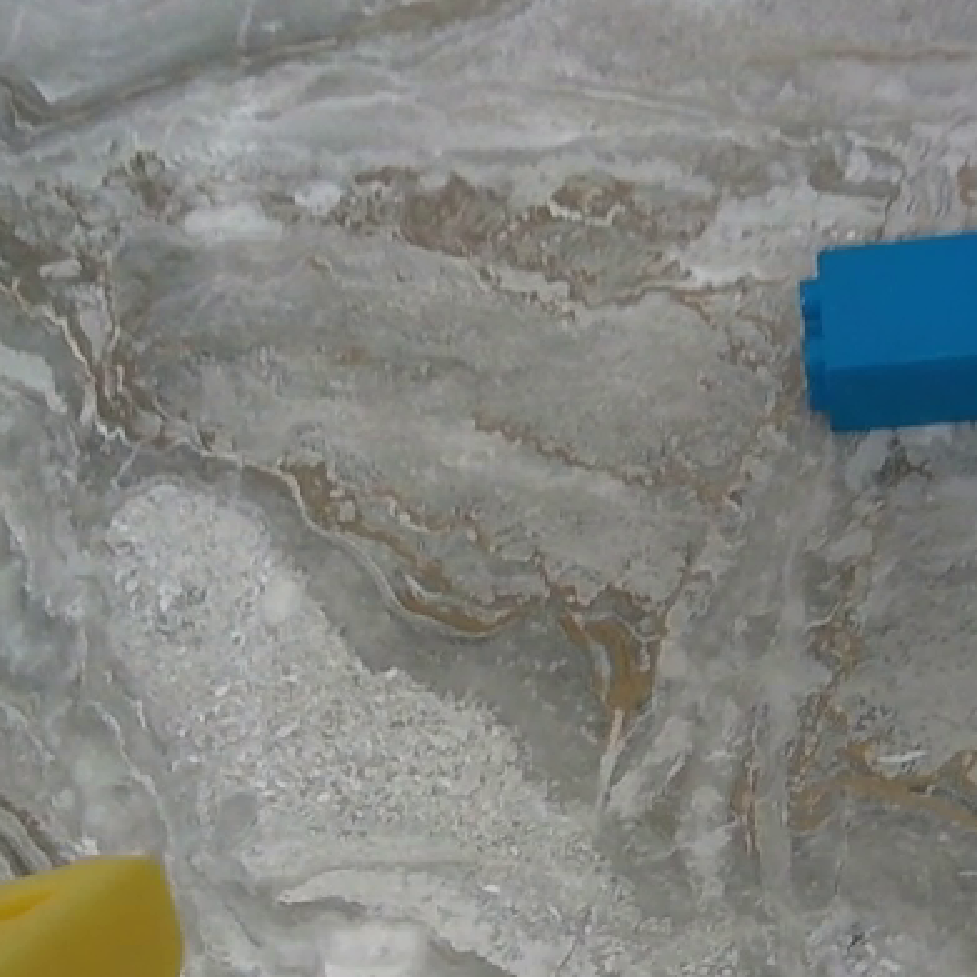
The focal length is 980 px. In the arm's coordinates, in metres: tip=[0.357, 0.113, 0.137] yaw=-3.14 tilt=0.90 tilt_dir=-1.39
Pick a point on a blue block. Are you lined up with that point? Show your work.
Blue block: at (903, 338)
Where the gripper would land if lowered vertically: (780, 941)
Gap right in the picture ≈ 0.039 m
Gap up in the picture ≈ 0.118 m
Picture right, in the arm's axes = (cos(yaw), sin(yaw)) = (cos(-3.14), sin(-3.14)) = (-1.000, -0.002)
Picture up, in the arm's axes = (-sin(yaw), cos(yaw)) = (0.002, -1.000)
Move = gap right × picture right + gap up × picture up = 0.039 × (-1.000, -0.002) + 0.118 × (0.002, -1.000) = (-0.039, -0.118) m
Goal = tip + move = (0.357, 0.113) + (-0.039, -0.118) = (0.318, -0.005) m
Distance to move = √((-0.039)² + (-0.118)²) = 0.124 m
Lined up (within 0.02 m)? 0.124 ≥ 0.02, so no
